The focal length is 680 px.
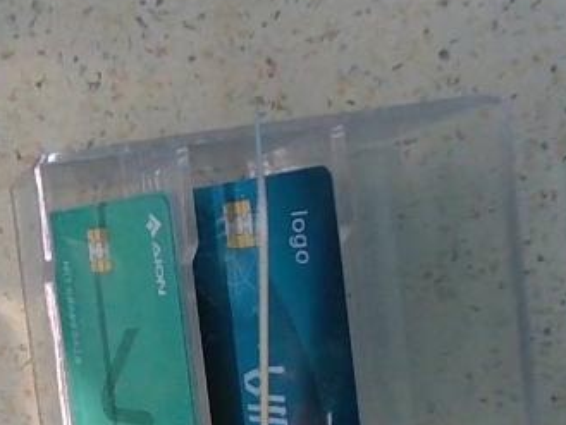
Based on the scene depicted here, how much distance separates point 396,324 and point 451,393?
1.05 inches

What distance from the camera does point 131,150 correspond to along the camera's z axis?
7.54 inches

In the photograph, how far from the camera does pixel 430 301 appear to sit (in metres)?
0.20

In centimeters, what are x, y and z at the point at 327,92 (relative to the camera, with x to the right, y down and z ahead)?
(1.3, -3.5, 20.0)

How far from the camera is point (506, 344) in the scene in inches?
7.96

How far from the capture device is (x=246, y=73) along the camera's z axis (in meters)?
0.20

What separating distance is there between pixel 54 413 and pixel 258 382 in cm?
7.1

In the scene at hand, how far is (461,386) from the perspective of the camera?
0.20m

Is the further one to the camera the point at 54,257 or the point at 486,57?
the point at 486,57

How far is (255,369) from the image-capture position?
15.5 centimetres

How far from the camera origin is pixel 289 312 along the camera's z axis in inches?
5.83

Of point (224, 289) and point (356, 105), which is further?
point (356, 105)

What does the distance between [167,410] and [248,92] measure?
9.4 cm

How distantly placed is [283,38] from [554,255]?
0.340 ft

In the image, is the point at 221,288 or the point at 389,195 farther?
the point at 389,195

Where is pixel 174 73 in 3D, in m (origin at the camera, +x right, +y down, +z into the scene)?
(-0.031, -0.040, 0.196)

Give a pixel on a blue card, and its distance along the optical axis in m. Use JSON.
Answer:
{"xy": [307, 334], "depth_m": 0.146}

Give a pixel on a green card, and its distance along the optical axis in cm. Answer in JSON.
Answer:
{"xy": [126, 351], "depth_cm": 16.0}

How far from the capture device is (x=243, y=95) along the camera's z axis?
19.8cm

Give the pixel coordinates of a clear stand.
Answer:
(444, 317)
